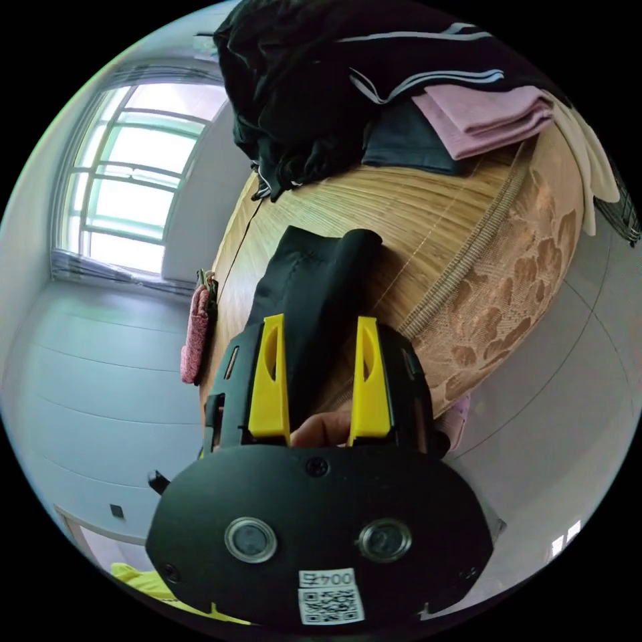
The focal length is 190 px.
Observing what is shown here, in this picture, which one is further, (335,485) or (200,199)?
(200,199)

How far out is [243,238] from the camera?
804 mm

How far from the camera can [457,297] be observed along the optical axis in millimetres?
150

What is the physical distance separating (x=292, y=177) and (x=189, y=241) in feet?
8.167

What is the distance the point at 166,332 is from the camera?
2.051 metres

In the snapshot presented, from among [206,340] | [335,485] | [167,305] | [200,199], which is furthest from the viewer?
[167,305]

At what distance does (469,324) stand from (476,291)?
1.30 inches

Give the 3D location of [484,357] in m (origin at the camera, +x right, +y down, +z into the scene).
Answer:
(0.186, 0.035, 0.163)

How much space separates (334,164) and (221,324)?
2.647 ft

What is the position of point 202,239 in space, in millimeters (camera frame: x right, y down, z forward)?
(-1614, -1177, 2083)

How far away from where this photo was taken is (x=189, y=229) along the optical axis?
6.311ft

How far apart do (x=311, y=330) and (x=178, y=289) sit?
3.111 meters

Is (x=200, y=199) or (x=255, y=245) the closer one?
(x=255, y=245)

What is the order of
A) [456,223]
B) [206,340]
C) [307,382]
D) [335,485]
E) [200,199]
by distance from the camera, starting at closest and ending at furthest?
[335,485] → [456,223] → [307,382] → [206,340] → [200,199]

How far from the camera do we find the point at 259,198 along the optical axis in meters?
0.663

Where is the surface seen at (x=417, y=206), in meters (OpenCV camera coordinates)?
(0.116, -0.143, 0.180)

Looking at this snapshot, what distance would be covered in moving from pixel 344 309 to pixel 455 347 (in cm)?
12.6

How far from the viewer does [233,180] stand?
5.658 feet

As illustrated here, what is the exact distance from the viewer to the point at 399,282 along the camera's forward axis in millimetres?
192

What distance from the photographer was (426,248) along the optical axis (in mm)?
170

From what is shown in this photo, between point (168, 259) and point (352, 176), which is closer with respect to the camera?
point (352, 176)

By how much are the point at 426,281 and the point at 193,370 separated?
141.7cm

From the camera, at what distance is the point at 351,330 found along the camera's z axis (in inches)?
8.65
